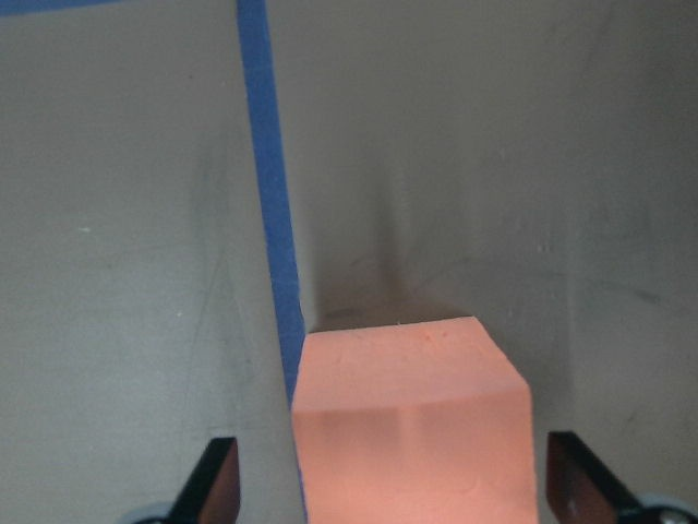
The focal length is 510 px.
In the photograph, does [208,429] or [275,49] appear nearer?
[275,49]

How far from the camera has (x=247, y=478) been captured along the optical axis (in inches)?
7.70

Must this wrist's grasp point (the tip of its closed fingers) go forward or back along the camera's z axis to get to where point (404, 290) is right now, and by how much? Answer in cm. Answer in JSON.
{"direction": "forward", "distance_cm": 1.9}

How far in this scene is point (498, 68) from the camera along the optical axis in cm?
16.4

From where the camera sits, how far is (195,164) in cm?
17.0

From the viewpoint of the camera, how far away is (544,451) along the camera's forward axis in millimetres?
192

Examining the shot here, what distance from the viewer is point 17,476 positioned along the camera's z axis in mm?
195

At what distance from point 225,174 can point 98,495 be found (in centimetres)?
13.6

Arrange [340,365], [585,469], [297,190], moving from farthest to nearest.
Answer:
[297,190]
[340,365]
[585,469]

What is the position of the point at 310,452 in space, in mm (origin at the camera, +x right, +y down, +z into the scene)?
(-10, 47, 127)

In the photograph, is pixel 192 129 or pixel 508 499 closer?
pixel 508 499

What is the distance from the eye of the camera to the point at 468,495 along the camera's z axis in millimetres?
128

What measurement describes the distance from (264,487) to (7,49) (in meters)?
0.178

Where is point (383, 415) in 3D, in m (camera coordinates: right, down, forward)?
(0.008, 0.037, 0.125)

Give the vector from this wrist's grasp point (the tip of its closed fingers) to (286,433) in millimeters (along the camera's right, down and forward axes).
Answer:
(-36, 7, 31)

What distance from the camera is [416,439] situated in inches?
4.95

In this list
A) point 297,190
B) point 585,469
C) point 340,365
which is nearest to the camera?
point 585,469

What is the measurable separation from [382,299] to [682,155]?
0.112m

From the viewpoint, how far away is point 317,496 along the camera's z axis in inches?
5.08

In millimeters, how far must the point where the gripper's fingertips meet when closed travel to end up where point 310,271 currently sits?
64

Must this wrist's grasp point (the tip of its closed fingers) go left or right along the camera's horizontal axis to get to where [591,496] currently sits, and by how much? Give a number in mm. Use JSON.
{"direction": "right", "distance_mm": 44}

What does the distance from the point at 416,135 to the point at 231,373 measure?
10.7 centimetres

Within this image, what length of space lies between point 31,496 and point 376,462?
155 mm

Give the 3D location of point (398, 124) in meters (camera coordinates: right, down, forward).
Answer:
(0.016, -0.046, 0.168)

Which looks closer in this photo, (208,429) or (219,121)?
(219,121)

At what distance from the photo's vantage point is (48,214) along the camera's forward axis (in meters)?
0.174

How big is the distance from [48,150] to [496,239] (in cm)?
15.5
